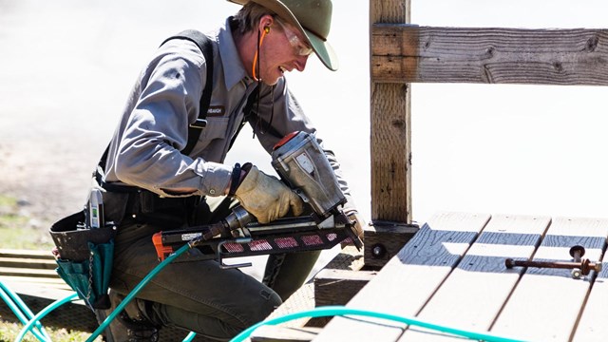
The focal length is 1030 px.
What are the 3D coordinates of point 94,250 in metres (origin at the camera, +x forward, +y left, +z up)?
(3.97, 0.81, -0.31)

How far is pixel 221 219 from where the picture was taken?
169 inches

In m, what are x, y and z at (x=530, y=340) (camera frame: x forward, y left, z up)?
(2.50, -0.55, -0.41)

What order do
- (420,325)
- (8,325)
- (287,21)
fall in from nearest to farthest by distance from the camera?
(420,325), (287,21), (8,325)

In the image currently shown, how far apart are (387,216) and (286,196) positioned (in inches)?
20.9

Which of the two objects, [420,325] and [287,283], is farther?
[287,283]

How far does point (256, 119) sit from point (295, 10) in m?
0.70

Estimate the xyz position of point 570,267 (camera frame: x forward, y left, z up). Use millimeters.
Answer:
(3092, -799, -289)

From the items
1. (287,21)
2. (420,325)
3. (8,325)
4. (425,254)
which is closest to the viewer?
(420,325)

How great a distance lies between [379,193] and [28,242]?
380 centimetres

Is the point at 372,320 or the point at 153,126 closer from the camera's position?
the point at 372,320

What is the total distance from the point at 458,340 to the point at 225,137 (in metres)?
1.89

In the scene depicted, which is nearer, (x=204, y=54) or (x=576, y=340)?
(x=576, y=340)

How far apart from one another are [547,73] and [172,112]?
136 cm

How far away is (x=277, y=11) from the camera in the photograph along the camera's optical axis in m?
3.95

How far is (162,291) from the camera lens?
4016mm

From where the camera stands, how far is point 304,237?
3.96 metres

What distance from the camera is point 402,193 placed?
411 cm

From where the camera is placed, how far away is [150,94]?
3695 mm

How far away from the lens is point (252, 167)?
149 inches

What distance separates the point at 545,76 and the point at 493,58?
0.20 metres

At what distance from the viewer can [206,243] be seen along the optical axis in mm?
3930

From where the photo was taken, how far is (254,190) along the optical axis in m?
3.77
